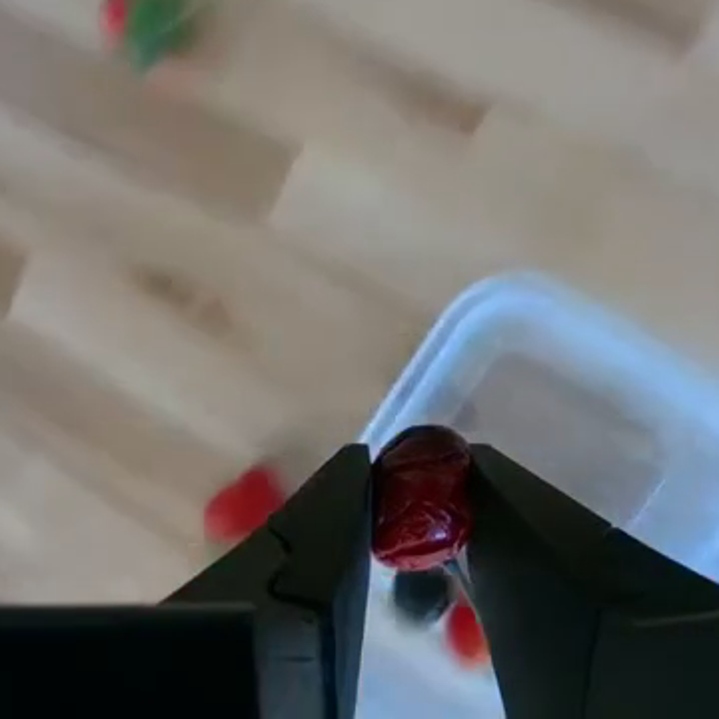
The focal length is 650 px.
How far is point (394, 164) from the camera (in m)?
0.257
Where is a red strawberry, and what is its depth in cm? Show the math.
Location: (468, 642)
Edges: (453, 609), (477, 666)
Apparent size = sqrt((477 - 453)^2 + (666 - 609)^2) = 62 px
True size: about 2.7 cm
Distance from the camera = focal length * true size / apparent size = 650 * 2.7 / 62 = 28.3 cm
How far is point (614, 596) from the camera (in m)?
0.060
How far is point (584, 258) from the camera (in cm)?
24.3
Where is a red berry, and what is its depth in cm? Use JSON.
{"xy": [246, 502], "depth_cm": 28.2}
